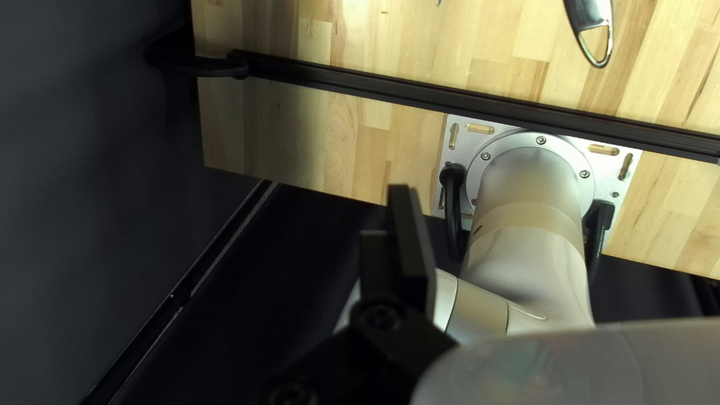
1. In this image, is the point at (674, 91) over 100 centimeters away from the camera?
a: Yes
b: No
b: No
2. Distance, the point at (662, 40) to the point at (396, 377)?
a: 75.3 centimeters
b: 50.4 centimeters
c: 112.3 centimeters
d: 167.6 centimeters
b: 50.4 centimeters
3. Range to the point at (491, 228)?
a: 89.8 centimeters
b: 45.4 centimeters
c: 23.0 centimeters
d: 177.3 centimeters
b: 45.4 centimeters
